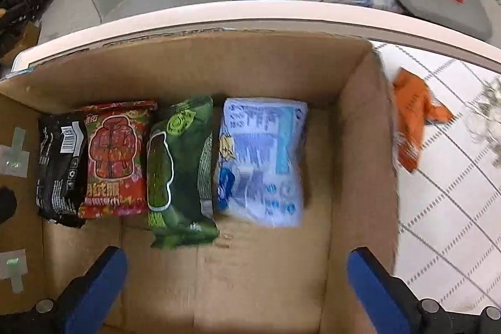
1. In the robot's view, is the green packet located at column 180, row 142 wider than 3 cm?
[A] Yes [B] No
A
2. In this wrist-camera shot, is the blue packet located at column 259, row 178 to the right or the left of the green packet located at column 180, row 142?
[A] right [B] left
A
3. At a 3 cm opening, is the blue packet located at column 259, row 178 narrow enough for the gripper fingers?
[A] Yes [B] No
B
